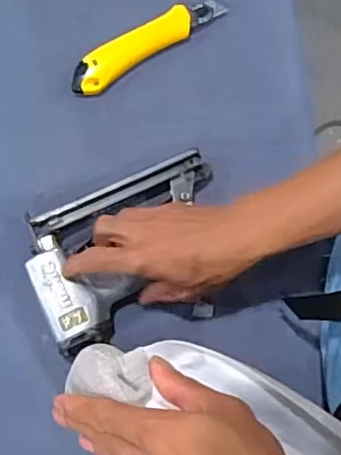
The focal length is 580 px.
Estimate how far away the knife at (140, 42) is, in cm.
58.7
